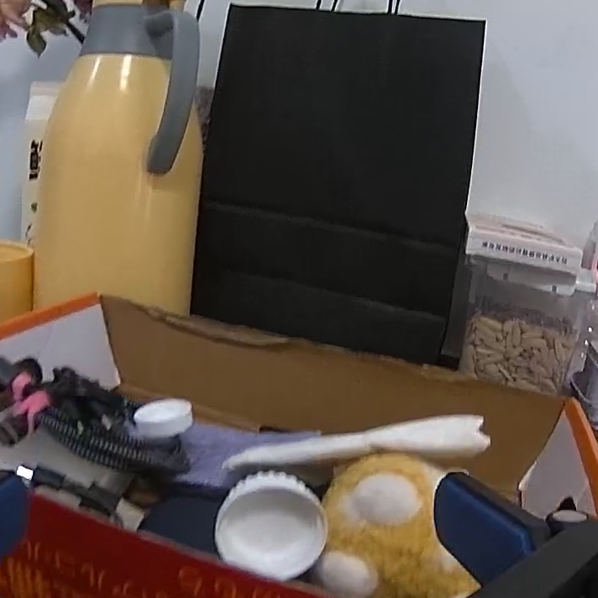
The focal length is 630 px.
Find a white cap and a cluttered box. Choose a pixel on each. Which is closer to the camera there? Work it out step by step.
White cap: at (270, 532), depth ≈ 22.2 cm
Cluttered box: at (139, 574), depth ≈ 18.5 cm
Depths: 18.5 < 22.2
Closer: cluttered box
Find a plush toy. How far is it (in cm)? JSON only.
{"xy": [387, 558], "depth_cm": 21.0}
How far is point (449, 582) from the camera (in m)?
0.199
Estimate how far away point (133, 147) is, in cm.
46.0
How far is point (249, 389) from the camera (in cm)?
40.9
